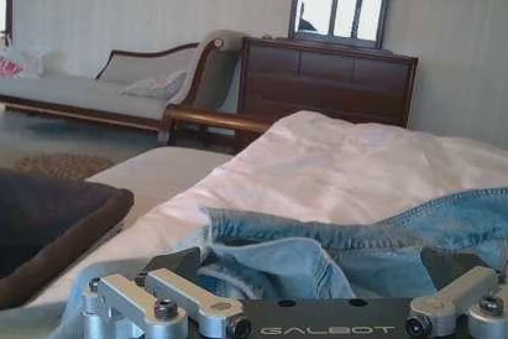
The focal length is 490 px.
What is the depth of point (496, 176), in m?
1.229
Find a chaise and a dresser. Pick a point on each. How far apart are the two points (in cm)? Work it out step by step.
Chaise: pixel (77, 98), depth: about 327.9 cm
Dresser: pixel (288, 76), depth: about 328.5 cm
Difference across the image: about 143.2 cm
Depth difference = 328.5 - 327.9 = 0.6 cm
Total distance = sqrt(difference across the image^2 + depth difference^2) = sqrt(143.2^2 + 0.6^2) = 143.2 cm
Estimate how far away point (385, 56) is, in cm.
316.4
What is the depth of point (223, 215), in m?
0.498
